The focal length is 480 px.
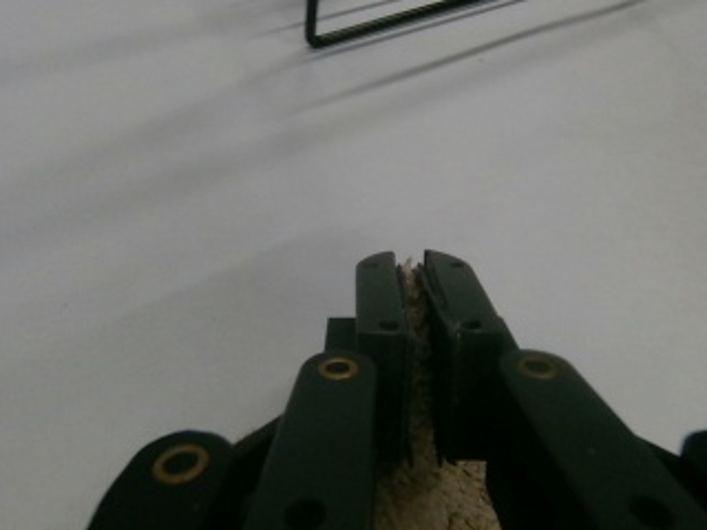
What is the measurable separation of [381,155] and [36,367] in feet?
0.39

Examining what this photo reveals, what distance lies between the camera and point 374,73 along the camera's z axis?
0.605 ft

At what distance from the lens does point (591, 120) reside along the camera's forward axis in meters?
0.19

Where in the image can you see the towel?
(418, 321)

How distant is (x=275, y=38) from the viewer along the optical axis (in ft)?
0.60

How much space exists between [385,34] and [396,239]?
0.313 feet

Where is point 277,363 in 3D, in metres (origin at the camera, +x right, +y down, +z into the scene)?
(-0.021, 0.027, 0.131)

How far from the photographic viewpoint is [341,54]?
0.19 metres

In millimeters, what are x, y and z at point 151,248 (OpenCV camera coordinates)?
(-58, -5, 139)

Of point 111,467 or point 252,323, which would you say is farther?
point 252,323

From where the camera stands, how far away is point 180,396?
0.12 meters

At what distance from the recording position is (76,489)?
4.36 inches

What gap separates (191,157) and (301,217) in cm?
4.1

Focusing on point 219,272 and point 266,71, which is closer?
point 219,272

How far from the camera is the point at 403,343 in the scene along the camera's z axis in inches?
3.08

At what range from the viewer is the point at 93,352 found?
0.12m

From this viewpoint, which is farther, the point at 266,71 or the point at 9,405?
the point at 266,71

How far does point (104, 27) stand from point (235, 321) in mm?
121
